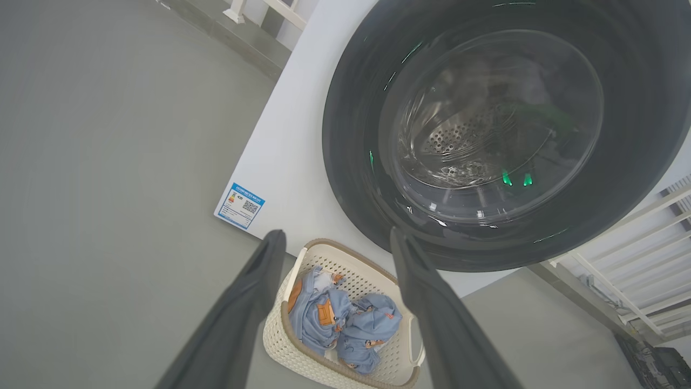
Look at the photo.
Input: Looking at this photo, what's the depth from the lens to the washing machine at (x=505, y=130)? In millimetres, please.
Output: 414 millimetres
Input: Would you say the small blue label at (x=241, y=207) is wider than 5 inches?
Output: no
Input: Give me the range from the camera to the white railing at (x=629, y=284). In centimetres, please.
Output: 138.5 centimetres
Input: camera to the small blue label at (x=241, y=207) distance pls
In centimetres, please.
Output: 51.5 centimetres
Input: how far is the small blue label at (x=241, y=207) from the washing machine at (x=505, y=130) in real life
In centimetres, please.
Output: 47.9 centimetres
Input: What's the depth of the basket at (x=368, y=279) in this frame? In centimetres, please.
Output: 58.4 centimetres
